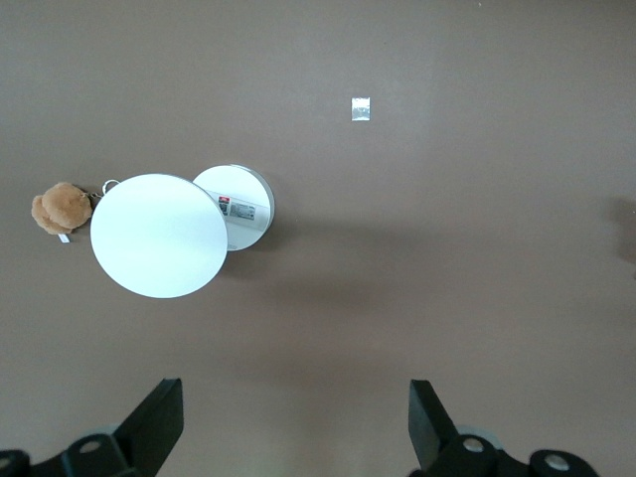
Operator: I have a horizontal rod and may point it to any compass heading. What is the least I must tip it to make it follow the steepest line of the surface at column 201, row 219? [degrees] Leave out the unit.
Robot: 12
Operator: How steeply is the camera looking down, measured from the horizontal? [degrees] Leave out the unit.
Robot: 77
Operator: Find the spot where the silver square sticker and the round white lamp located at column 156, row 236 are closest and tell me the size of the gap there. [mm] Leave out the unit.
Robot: 144
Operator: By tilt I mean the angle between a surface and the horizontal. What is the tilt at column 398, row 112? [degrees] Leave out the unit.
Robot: 0
